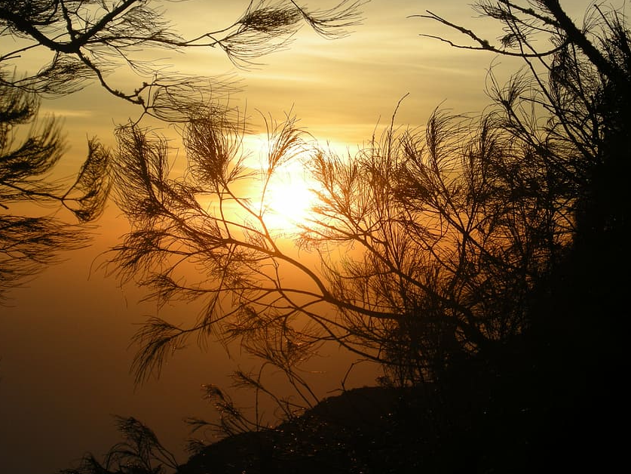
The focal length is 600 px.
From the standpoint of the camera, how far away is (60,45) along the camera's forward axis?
13.9 feet

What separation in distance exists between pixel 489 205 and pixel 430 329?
4.37ft

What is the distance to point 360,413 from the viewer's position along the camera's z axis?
5.46 m

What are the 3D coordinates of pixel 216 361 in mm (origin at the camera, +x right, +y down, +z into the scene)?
(-7764, 9750, 47053)

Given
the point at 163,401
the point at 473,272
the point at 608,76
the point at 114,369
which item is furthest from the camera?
the point at 114,369

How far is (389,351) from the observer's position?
468 centimetres

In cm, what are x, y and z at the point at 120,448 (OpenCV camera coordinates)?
(-181, 196, 557)

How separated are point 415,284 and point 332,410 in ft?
10.6

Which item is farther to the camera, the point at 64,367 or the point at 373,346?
the point at 64,367

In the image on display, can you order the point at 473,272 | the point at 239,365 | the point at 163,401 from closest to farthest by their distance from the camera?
the point at 473,272, the point at 239,365, the point at 163,401

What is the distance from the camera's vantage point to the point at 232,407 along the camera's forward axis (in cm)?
580

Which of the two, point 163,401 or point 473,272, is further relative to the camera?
point 163,401

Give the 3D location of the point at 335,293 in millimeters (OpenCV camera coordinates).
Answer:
(183, 505, 5381)

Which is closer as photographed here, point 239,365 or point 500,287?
point 500,287

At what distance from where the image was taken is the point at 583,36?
4.58m

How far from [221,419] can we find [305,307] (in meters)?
1.43

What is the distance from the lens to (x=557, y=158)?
14.3 feet

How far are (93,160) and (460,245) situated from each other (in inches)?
141

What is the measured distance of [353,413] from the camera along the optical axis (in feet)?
21.9

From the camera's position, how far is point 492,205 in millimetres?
4955

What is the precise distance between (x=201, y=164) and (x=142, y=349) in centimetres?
166

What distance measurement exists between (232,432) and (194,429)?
415 millimetres

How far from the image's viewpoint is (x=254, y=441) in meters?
5.72
